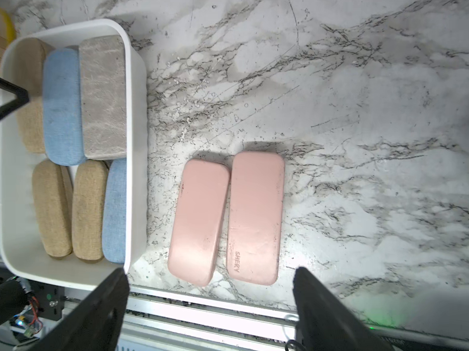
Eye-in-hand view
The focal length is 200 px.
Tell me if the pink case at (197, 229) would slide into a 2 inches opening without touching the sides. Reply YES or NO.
NO.

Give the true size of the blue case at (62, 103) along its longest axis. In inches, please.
Best guess, 6.5 inches.

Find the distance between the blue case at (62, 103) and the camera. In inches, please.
Depth: 11.5 inches.

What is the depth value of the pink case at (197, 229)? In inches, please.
11.3 inches or so.

